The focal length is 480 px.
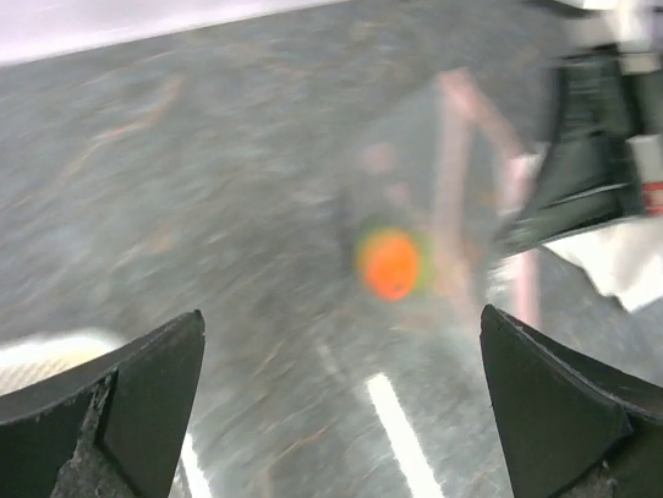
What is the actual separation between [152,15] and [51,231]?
29.4 centimetres

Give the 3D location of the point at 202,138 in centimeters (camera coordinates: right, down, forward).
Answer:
(-15.5, -13.2, 58.2)

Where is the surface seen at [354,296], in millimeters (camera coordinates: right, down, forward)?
(27, 56, 562)

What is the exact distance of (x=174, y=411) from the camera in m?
0.123

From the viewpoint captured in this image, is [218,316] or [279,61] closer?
[218,316]

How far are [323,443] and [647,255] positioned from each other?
443mm

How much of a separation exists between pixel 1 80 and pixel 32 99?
4.0cm

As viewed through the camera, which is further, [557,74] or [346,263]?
[346,263]

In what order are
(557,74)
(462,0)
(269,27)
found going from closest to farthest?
(557,74)
(269,27)
(462,0)

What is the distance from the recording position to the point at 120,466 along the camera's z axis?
93 mm

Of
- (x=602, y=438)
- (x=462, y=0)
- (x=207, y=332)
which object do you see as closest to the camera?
(x=602, y=438)

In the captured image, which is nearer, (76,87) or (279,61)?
(76,87)

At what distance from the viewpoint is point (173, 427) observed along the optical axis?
122mm

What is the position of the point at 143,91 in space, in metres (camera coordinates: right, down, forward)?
(-0.226, -0.190, 0.585)

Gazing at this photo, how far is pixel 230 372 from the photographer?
1.677 ft

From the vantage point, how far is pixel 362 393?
20.92 inches

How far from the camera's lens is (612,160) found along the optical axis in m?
0.282

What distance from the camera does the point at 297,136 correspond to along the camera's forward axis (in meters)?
0.608

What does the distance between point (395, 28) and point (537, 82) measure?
22.9cm

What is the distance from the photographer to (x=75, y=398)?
0.081 m

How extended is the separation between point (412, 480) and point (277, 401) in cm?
17.2

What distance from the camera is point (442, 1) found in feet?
2.371

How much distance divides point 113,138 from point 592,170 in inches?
19.70
